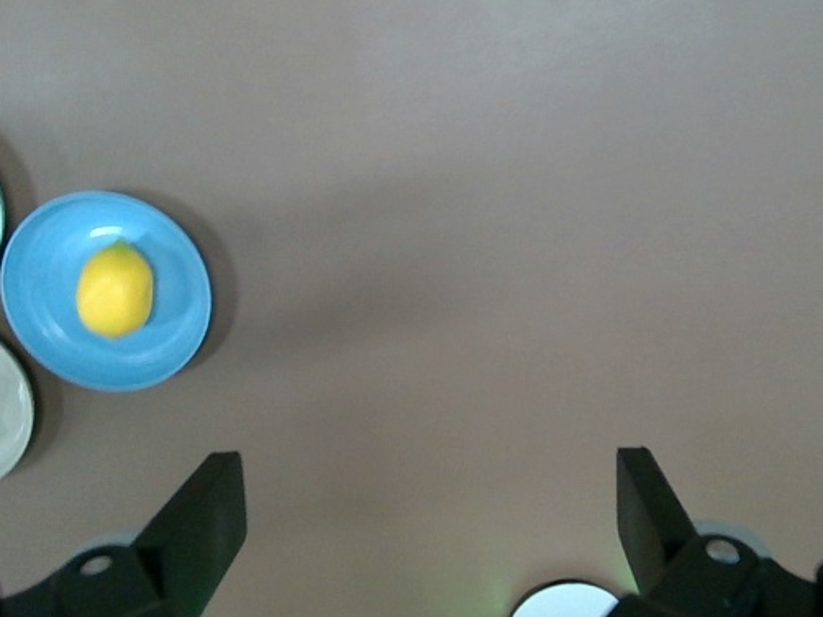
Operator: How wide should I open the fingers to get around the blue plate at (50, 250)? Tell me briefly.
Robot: The real width of the blue plate at (50, 250) is roughly 199 mm.
